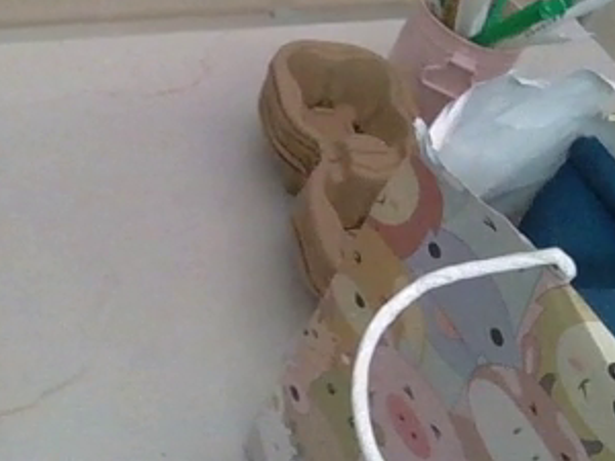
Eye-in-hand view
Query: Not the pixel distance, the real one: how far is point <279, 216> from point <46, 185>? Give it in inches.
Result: 6.4 in
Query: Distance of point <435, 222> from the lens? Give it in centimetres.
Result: 27.6 cm
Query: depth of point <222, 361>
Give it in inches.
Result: 19.4 in
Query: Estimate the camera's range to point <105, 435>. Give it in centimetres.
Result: 44.1 cm
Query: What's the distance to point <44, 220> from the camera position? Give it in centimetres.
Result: 51.2 cm
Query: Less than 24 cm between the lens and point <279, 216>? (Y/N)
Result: N
